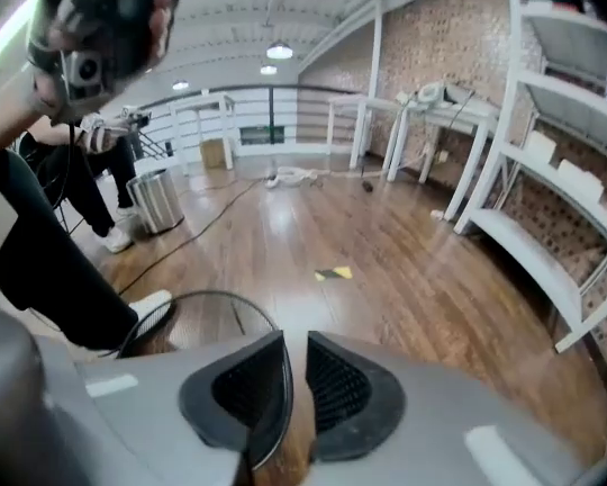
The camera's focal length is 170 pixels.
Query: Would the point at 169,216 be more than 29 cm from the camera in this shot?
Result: Yes
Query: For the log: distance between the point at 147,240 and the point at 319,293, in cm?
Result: 86.8 cm
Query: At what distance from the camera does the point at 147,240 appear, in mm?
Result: 670 mm
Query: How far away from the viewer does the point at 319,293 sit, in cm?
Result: 51.8 cm
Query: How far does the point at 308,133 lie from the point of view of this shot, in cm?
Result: 242.6 cm
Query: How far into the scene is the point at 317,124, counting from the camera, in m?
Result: 2.355 m
